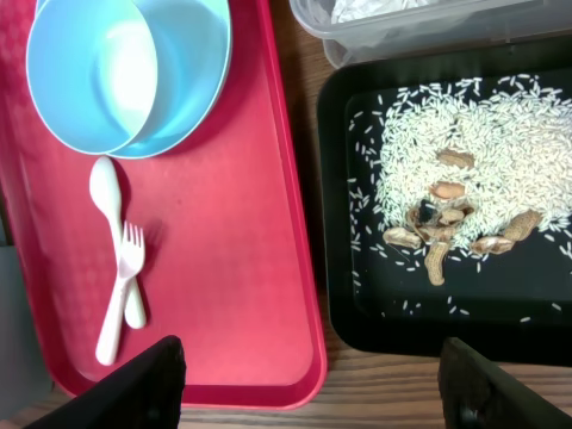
- the white fork at pixel (132,240) left or right of hand: Left
- forward distance from the fingertips along the gripper's pointing direction to the white fork at pixel (132,240): 22.3 cm
